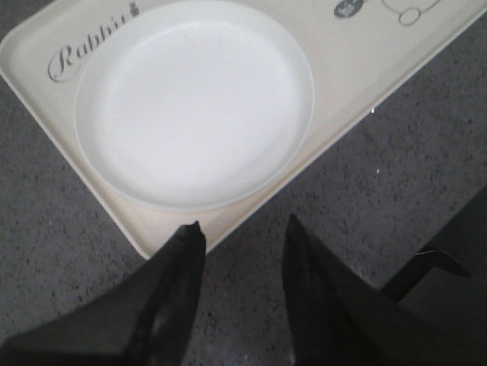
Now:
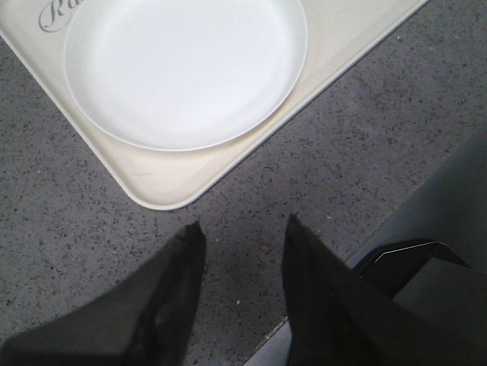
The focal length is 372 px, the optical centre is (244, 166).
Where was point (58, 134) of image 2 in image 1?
[68, 186]
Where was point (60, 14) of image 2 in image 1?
[69, 64]
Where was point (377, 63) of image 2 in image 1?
[383, 118]
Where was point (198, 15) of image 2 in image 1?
[208, 65]
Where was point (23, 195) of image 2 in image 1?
[35, 247]
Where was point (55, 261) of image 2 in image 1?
hidden
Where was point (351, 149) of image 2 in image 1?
[358, 205]
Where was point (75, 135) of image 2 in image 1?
[85, 187]
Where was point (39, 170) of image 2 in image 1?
[50, 222]
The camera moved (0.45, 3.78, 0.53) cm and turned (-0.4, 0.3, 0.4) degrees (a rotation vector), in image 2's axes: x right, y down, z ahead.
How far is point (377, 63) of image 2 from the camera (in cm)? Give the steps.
Same point in image 1: (383, 118)
Lens distortion: small
Corrected for the turn = (383, 118) rotated by (0.4, -0.3, -0.4) degrees = (381, 114)
Disparity in y = 114 - 63 = 51 px
Pixels from centre = 114 - 166 = -52 px
Depth = (focal length * move down - pixels from centre * move ahead) / disparity = (372 * 3.78 - (-52) * 0.53) / 51 = (1406.16 - (-27.56)) / 51 = 1433.72 / 51 = 28.1 cm
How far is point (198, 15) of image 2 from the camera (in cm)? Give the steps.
Same point in image 1: (208, 65)
Lens distortion: small
Corrected for the turn = (208, 65) rotated by (0.4, -0.3, -0.4) degrees = (205, 62)
Disparity in y = 62 - 15 = 47 px
Pixels from centre = 62 - 166 = -104 px
Depth = (focal length * move down - pixels from centre * move ahead) / disparity = (372 * 3.78 - (-104) * 0.53) / 47 = (1406.16 - (-55.12)) / 47 = 1461.28 / 47 = 31.1 cm
